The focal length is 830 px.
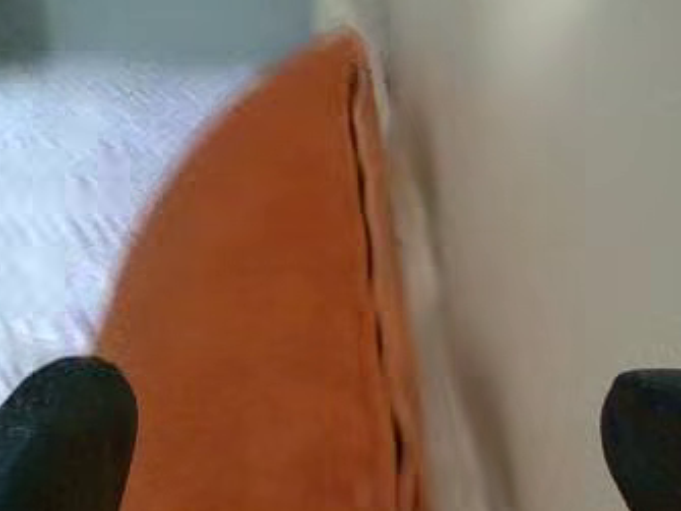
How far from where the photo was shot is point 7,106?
814mm

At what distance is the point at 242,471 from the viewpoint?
21.6cm

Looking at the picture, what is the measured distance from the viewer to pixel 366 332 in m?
0.26

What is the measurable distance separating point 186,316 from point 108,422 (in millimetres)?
189

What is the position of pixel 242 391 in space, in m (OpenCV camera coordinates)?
(-0.029, 0.041, 0.240)

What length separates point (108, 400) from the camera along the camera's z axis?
0.308 feet

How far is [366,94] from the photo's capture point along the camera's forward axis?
1.366 ft

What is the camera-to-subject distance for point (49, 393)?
0.08 metres

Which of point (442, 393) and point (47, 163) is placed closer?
point (442, 393)

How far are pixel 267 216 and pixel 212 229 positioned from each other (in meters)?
0.02

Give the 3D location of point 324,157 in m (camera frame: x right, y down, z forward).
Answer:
(-0.007, -0.041, 0.356)

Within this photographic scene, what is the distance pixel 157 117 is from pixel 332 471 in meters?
0.66

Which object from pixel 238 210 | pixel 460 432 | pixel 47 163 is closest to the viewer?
pixel 460 432

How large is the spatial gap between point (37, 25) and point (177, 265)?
0.71 metres

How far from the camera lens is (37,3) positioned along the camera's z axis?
35.81 inches

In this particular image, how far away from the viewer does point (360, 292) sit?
0.28m

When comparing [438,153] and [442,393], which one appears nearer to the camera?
[442,393]

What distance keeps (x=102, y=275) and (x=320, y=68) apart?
0.838ft

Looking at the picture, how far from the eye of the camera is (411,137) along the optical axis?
379 mm

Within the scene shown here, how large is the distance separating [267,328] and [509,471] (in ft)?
0.29

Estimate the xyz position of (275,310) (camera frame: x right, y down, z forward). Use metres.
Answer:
(-0.021, 0.018, 0.269)

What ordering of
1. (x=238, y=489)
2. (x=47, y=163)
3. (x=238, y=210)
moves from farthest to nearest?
(x=47, y=163)
(x=238, y=210)
(x=238, y=489)
